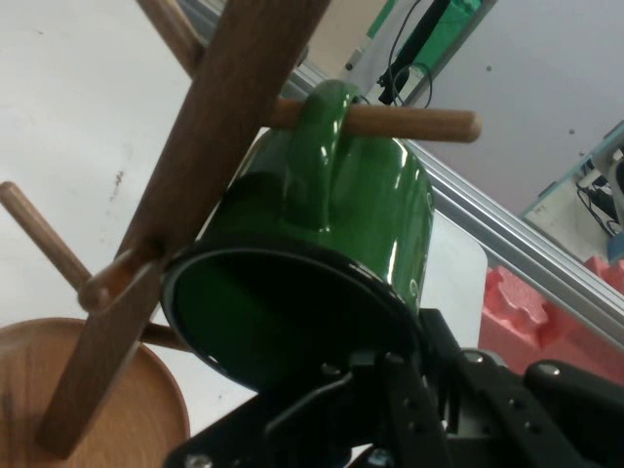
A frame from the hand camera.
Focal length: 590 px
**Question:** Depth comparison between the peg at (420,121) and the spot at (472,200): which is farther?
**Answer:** The spot at (472,200).

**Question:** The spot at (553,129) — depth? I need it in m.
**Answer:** 1.105 m.

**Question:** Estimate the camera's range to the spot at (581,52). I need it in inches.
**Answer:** 40.1 in.

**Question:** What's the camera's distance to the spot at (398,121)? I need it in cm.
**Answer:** 16.9 cm.

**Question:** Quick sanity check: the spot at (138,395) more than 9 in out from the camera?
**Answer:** Yes.

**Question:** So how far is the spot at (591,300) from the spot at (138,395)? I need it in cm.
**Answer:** 88.4 cm.

